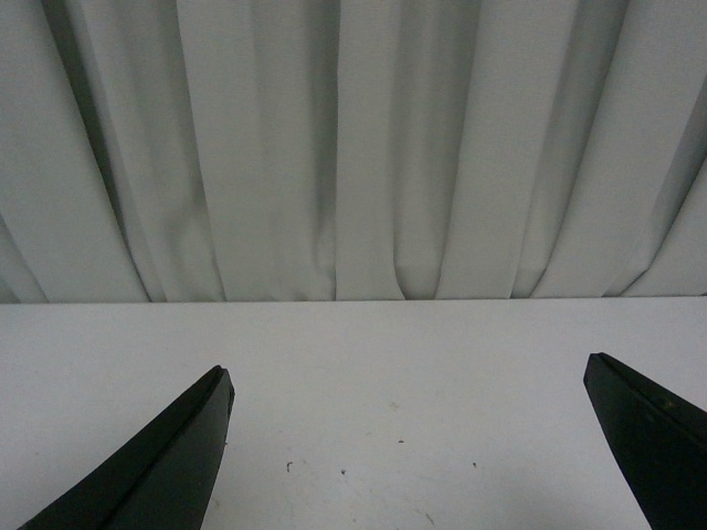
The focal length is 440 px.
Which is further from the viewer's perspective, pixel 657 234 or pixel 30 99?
pixel 657 234

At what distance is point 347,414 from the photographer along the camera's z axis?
41.5 cm

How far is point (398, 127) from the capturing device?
436mm

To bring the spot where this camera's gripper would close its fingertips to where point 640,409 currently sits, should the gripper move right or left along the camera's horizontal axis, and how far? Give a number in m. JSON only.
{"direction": "right", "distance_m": 0.044}

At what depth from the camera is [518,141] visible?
0.428 m

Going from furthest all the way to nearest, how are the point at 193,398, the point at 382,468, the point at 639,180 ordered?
1. the point at 639,180
2. the point at 382,468
3. the point at 193,398

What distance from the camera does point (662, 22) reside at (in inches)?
14.65

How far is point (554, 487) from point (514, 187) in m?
0.282

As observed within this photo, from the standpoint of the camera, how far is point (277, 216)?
19.21 inches

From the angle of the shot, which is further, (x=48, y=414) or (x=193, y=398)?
(x=48, y=414)

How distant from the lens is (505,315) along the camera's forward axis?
0.542 metres

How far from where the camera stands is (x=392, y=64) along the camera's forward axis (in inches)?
15.49

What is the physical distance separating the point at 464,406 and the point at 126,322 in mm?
403

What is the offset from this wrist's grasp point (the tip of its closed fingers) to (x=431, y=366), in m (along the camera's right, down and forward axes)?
(0.075, 0.080, 0.369)

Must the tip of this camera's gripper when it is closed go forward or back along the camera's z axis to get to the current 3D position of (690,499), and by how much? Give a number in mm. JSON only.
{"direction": "back", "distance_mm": 31}

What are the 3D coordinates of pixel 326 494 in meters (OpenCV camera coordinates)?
(-0.022, 0.178, 0.348)

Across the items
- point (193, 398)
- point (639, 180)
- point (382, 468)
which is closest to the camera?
point (193, 398)

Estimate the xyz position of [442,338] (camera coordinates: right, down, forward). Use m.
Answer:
(0.102, 0.079, 0.507)

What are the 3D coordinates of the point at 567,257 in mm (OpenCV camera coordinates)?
(253, -15, 520)

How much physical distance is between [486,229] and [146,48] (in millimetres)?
381

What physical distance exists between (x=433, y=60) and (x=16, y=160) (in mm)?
431

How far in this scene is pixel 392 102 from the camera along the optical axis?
16.54 inches

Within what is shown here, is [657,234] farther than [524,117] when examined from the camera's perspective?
Yes

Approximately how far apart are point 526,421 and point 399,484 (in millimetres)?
139

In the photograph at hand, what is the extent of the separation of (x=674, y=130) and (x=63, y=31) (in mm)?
588

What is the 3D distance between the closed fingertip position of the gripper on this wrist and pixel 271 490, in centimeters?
30.2

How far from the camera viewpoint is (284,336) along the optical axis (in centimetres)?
51.1
